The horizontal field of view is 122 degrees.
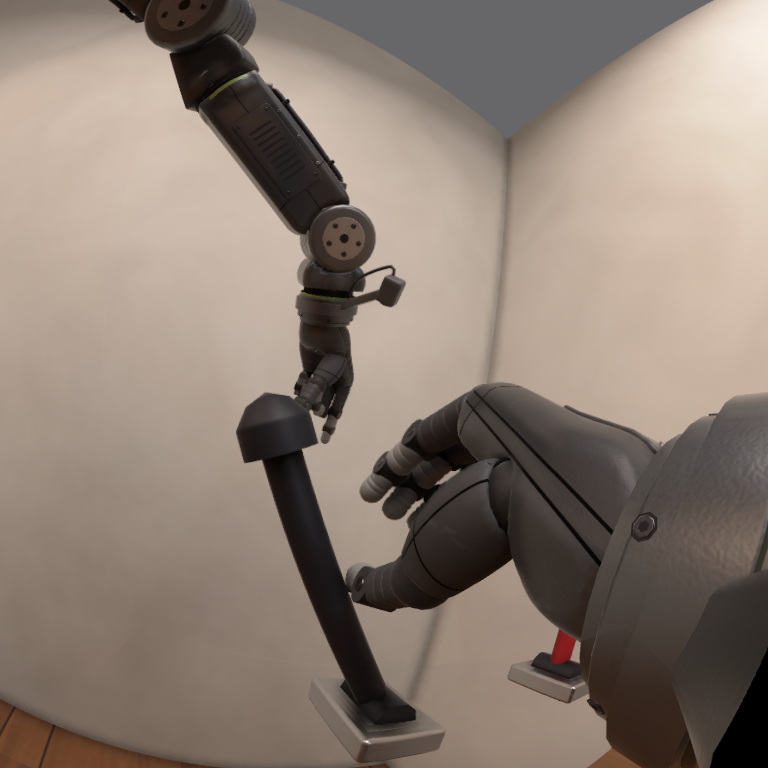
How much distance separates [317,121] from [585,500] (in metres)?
1.119

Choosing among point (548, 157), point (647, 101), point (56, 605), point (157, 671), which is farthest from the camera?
point (548, 157)

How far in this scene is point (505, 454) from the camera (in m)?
0.078

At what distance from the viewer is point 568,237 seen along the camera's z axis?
0.837 m

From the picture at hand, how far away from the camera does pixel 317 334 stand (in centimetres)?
35.9

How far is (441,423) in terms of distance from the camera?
130 mm

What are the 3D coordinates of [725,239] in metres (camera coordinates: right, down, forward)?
(0.644, -0.273, 0.419)

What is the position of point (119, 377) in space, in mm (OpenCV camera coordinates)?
(-452, -11, 500)

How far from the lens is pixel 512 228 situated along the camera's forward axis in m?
1.098

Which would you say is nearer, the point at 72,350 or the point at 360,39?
the point at 72,350

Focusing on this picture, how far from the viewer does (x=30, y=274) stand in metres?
0.419

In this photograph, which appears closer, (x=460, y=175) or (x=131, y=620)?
(x=131, y=620)

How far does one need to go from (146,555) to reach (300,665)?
0.360 metres

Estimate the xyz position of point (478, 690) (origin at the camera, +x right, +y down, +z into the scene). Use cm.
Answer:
(18.6, 60.4, 51.0)

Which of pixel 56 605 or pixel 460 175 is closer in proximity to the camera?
pixel 56 605

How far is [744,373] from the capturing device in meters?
0.354

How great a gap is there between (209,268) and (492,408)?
2.227ft

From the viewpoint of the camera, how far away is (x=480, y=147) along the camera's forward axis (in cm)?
123.3

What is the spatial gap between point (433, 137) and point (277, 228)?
0.783 m

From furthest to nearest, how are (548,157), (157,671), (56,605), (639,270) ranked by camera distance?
(548,157) > (639,270) > (157,671) > (56,605)

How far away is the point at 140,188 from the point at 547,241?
41.26 inches

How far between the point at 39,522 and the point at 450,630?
32.87 inches

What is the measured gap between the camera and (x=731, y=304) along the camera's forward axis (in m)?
0.397
